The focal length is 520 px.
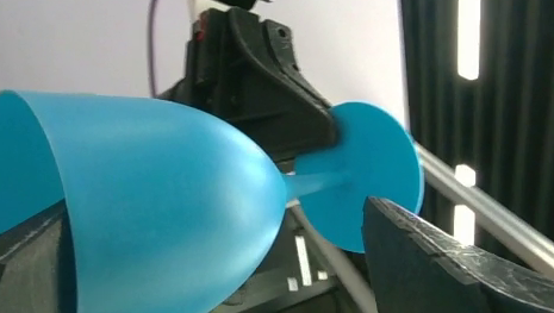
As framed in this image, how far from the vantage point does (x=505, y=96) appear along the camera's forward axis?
2.408 meters

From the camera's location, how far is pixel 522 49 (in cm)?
223.3

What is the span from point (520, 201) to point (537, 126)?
16.63 inches

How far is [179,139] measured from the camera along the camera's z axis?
0.152 meters

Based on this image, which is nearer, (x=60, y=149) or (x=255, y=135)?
(x=60, y=149)

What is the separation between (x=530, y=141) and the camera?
2.355 m

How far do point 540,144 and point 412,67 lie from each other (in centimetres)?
93.3

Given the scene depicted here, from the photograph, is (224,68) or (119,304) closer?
(119,304)

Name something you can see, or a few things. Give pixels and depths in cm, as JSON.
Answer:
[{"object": "bowl", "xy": [149, 206], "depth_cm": 13.5}]

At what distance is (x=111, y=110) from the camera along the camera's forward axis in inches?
5.89

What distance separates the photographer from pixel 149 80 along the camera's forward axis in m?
0.799

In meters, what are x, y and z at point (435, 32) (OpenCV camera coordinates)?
(0.826, -0.654, 2.751)

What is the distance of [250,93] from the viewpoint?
0.997 ft

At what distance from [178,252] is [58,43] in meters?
0.683

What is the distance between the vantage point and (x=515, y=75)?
2.316 metres

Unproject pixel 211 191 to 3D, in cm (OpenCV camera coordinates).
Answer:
(-1.9, 1.0, 14.9)

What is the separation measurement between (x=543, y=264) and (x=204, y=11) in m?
0.630

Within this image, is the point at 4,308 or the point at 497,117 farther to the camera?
the point at 497,117
